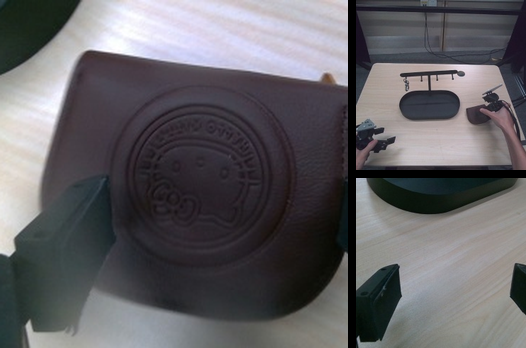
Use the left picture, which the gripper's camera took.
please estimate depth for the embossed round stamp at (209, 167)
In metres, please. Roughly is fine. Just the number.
0.11
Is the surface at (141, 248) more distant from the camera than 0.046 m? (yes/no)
Yes.
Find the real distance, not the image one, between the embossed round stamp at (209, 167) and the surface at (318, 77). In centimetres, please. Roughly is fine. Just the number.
6
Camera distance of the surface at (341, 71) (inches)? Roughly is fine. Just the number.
5
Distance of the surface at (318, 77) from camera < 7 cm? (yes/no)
No.
